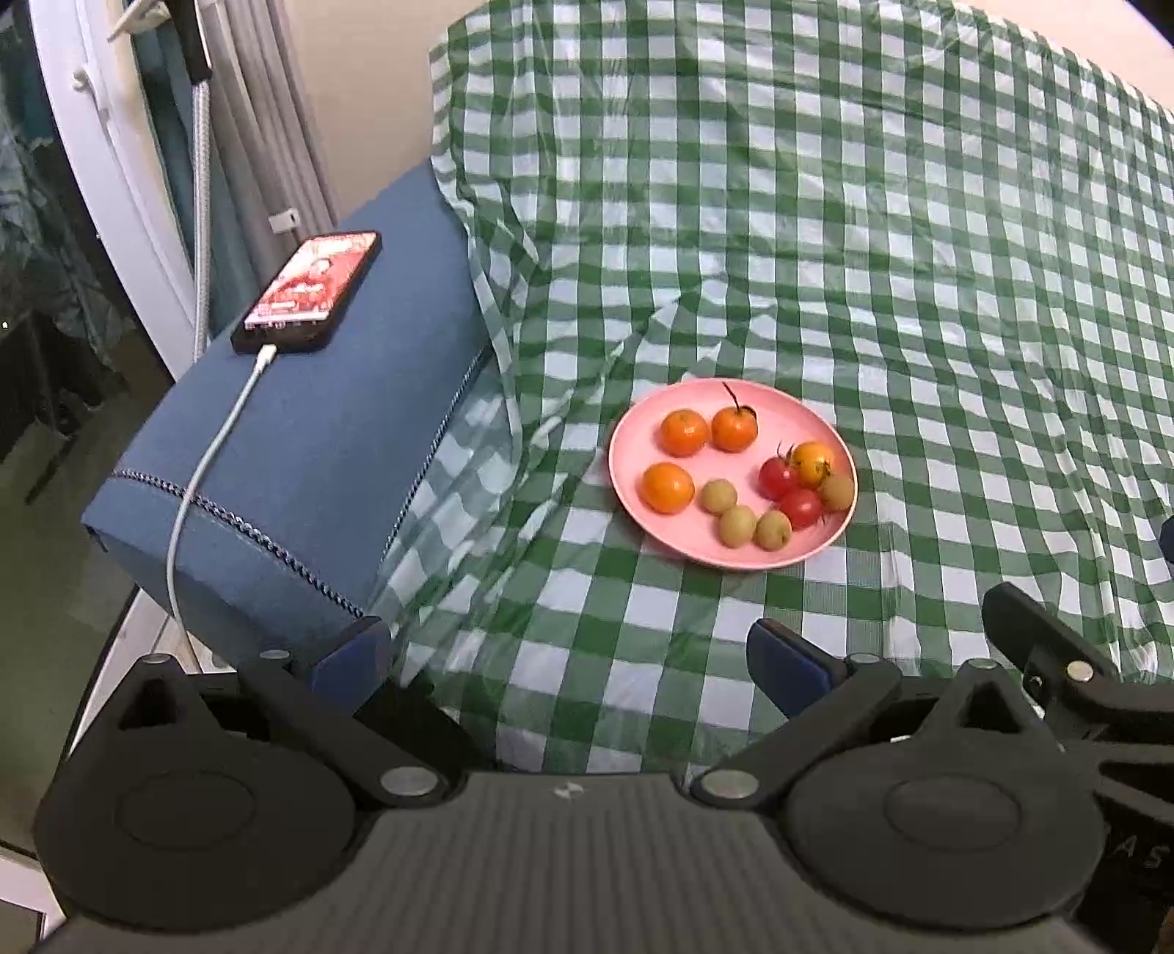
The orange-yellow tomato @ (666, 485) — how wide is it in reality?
around 4.0 centimetres

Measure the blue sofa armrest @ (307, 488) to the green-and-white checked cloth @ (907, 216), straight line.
around 70.8 centimetres

